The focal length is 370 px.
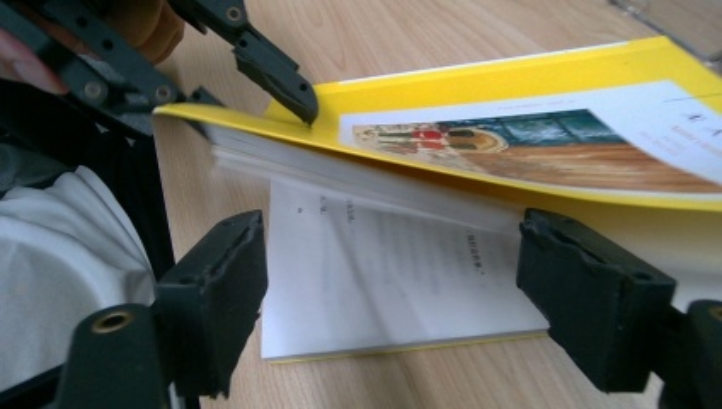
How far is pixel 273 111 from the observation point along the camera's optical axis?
225 mm

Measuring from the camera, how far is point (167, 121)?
23.2 cm

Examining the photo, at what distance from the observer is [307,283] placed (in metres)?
0.17

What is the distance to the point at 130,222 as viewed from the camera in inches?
10.34

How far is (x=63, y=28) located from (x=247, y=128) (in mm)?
75

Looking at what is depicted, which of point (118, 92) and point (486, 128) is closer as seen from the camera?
point (118, 92)

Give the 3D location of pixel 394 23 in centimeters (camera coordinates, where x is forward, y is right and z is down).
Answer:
(25.4, 2.3, -12.5)

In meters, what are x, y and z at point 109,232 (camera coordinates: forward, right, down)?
(0.254, -0.173, 0.020)

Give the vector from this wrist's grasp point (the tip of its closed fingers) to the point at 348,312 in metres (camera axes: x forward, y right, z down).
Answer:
(0.052, -0.014, 0.042)

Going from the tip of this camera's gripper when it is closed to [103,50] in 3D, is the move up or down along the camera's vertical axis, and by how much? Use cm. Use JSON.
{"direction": "up", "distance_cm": 6.2}

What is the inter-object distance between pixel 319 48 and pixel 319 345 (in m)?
0.19

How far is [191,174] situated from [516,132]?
180 mm

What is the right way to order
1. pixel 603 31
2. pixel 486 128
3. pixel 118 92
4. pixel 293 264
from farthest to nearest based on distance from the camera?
pixel 603 31, pixel 486 128, pixel 293 264, pixel 118 92

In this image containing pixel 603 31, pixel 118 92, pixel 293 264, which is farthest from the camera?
pixel 603 31

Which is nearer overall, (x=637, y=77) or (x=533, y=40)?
(x=637, y=77)

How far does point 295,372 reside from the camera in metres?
0.15

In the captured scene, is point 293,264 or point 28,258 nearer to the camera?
point 293,264

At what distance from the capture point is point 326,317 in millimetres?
164

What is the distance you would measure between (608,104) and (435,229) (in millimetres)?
120

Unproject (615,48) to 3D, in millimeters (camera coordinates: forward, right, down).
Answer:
(219, 152, -93)

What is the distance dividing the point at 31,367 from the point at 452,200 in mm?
215

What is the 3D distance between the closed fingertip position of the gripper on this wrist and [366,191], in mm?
77

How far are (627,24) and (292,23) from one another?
0.22 metres

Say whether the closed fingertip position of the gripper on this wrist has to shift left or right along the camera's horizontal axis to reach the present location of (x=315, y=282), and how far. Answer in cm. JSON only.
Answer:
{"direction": "left", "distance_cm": 2.9}

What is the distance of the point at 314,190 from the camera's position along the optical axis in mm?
196

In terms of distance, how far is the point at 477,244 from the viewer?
17.2cm

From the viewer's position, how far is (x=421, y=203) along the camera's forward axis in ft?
0.60
